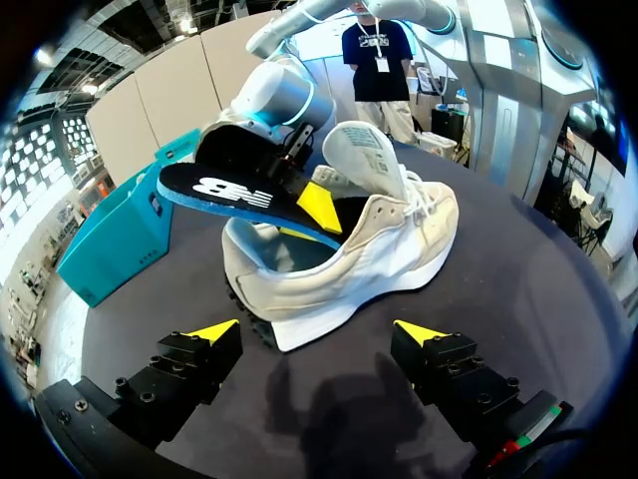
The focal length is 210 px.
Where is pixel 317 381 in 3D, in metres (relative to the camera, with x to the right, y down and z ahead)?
(0.000, 0.123, 0.161)

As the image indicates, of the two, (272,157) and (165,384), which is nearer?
(165,384)

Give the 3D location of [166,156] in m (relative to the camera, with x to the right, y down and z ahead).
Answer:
(-1.139, -0.668, 1.196)

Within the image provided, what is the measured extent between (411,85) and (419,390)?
3233 millimetres

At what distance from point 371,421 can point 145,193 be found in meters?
0.510

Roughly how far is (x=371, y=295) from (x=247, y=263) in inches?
4.58

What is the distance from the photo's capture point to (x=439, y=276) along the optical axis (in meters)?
0.213

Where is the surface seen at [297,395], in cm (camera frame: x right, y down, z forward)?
(-1.8, 13.5, 15.3)

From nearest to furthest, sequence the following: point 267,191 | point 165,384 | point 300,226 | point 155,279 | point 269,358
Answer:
1. point 165,384
2. point 300,226
3. point 267,191
4. point 269,358
5. point 155,279

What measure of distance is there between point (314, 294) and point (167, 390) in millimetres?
124

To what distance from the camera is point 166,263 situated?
31.9 centimetres

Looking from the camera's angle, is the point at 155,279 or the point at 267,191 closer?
the point at 267,191

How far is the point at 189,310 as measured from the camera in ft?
0.783

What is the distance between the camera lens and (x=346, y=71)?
5.540ft

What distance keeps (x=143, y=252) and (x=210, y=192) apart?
357 millimetres

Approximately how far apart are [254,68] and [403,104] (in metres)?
1.450

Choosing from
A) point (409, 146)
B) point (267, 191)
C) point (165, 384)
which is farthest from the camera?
point (409, 146)

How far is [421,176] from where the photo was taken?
1.215 ft

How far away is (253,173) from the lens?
0.196 meters

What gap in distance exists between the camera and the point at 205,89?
1.419 metres

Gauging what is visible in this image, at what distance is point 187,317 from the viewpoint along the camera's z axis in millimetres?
230

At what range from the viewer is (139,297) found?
269 millimetres

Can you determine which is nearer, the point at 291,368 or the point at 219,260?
the point at 291,368
